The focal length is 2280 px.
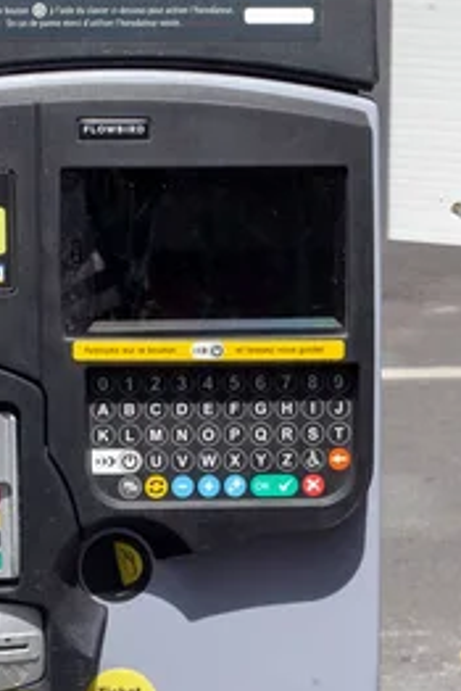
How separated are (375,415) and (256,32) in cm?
54

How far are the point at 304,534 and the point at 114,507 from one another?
0.26 meters

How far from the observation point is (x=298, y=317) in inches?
121

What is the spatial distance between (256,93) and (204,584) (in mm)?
675

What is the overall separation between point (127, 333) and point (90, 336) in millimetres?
49

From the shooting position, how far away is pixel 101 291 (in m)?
3.05

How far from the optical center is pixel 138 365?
304 centimetres

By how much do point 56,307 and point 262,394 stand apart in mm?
302

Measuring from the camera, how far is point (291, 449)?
3094 mm

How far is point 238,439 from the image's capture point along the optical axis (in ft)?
10.1

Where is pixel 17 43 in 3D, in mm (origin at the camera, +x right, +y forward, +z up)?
(-282, 2999, 398)

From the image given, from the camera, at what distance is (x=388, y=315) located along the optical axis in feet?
35.2

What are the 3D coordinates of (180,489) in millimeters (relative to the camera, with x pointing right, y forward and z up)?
(-67, 3072, -193)

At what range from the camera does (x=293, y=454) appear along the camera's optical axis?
309 centimetres

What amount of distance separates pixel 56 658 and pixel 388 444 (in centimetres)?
551

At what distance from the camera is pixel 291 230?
10.1 feet

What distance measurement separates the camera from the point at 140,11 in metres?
3.01

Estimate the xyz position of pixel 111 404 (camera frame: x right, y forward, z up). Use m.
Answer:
(-0.16, 3.06, -0.08)
